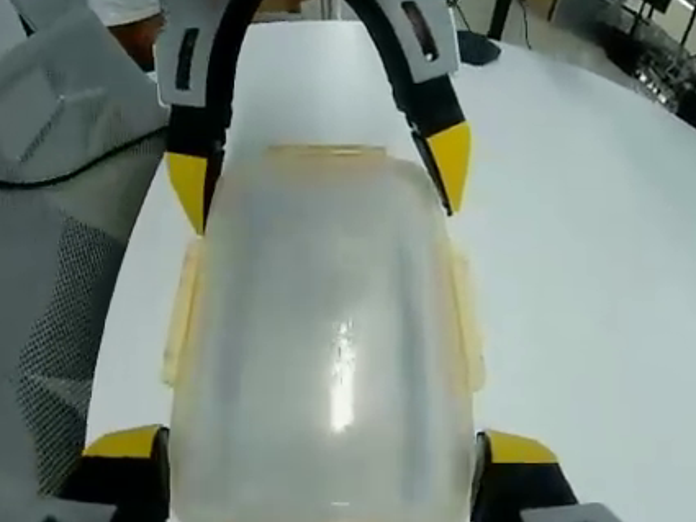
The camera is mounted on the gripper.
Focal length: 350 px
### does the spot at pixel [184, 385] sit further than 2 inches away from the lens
yes

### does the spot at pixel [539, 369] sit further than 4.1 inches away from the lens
yes

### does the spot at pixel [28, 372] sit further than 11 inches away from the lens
no

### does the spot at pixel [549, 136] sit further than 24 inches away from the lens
no

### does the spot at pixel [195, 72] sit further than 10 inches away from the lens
no

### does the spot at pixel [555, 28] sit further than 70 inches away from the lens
yes

